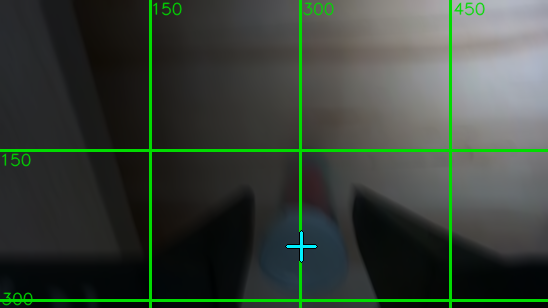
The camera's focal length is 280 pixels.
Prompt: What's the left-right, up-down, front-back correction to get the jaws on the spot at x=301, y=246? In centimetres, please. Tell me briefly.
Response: 0.2 centimetres left, 0.2 centimetres down and 2.3 centimetres back in the hand's frame.

